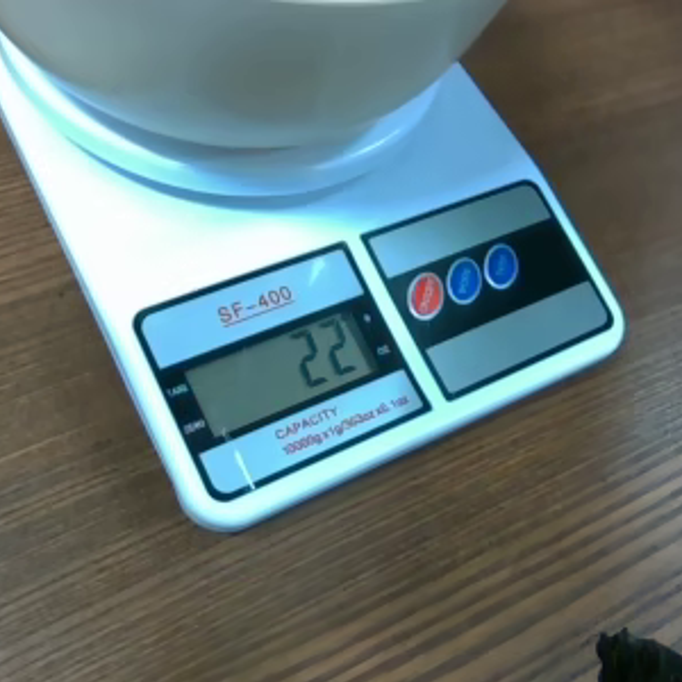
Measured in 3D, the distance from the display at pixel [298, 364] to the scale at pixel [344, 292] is 1.1 in.
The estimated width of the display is 0.8 in.
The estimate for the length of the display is 2.0 in.
